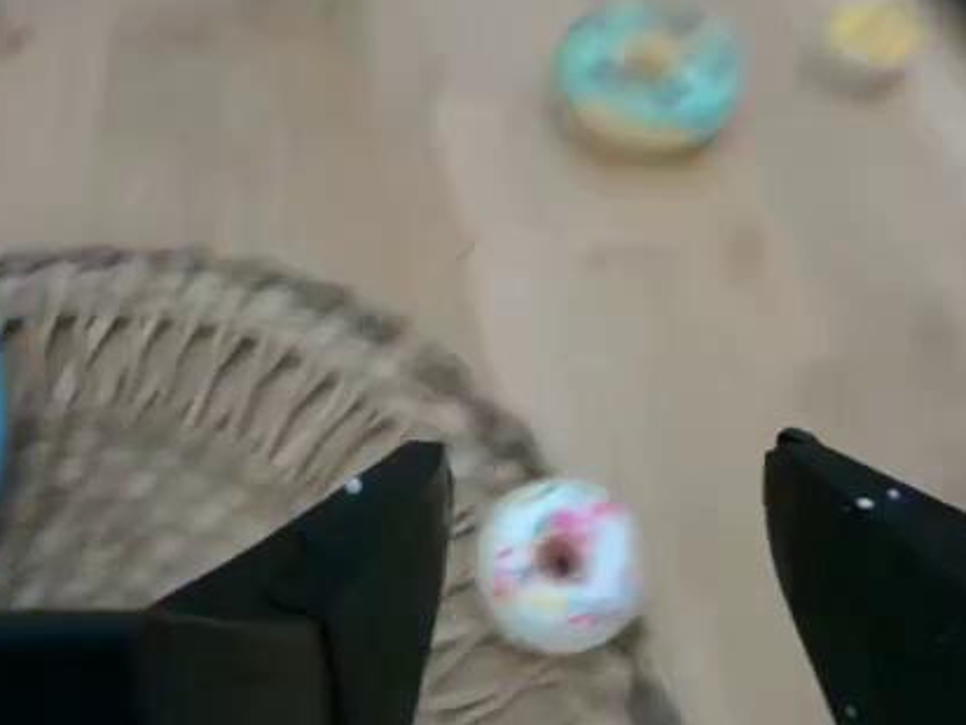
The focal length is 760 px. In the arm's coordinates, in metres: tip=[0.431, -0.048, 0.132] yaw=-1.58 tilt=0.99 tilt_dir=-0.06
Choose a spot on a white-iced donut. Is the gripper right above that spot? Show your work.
White-iced donut: at (560, 550)
Spot straight below the gripper: (543, 670)
Gap right in the image ~ 0.003 m
Gap up in the image ~ 0.027 m
Image right, in the arm's axes = (cos(yaw), sin(yaw)) = (cos(-1.58), sin(-1.58)) = (-0.009, -1.000)
Image up, in the arm's axes = (-sin(yaw), cos(yaw)) = (1.000, -0.009)
Move = gap right * image right + gap up * image up = 0.003 * (-0.009, -1.000) + 0.027 * (1.000, -0.009) = (0.027, -0.003) m
Target = tip + move = (0.431, -0.048) + (0.027, -0.003) = (0.458, -0.051) m
Distance to move = sqrt(0.027**2 + (-0.003)**2) = 0.027 m
Lined up (within 0.02 m)? 0.027 >= 0.02, so no
